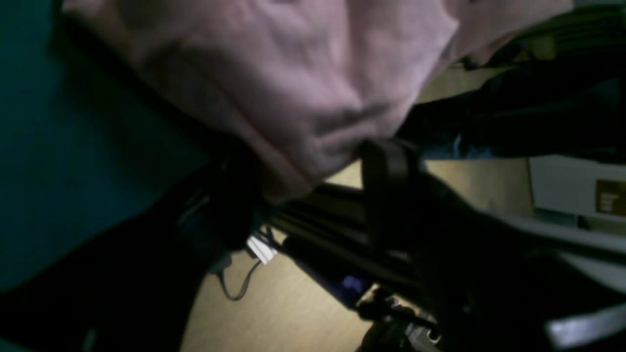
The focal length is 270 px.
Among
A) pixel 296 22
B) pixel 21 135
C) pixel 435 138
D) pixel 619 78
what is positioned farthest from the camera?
pixel 435 138

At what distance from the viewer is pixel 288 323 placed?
1006 mm

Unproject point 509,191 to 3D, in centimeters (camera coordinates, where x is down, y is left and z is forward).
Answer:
(9.3, -136.2, 188.3)

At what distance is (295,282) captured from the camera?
3.280 feet

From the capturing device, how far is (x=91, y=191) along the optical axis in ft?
0.270

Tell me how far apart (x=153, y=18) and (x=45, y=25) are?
2.8 centimetres

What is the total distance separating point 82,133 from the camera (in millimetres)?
80

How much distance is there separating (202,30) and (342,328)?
4.282ft

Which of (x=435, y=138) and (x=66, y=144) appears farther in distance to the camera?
(x=435, y=138)

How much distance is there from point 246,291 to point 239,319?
0.099 m

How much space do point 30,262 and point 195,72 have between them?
7.5 cm

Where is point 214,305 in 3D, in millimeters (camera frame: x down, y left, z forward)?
(404, 330, 845)

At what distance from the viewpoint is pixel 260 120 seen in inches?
3.77

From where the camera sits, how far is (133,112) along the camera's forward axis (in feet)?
0.288

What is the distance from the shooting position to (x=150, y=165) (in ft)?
0.301

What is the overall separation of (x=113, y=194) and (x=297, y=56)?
79 millimetres

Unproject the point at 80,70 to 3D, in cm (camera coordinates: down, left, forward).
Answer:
(-3.2, 7.1, 7.8)

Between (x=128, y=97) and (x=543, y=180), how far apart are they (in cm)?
268.7

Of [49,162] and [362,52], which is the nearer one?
[49,162]

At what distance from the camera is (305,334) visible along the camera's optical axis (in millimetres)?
1058

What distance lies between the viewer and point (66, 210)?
79 mm

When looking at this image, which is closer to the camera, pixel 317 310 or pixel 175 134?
pixel 175 134

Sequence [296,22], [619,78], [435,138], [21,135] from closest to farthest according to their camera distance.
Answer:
[21,135], [296,22], [619,78], [435,138]
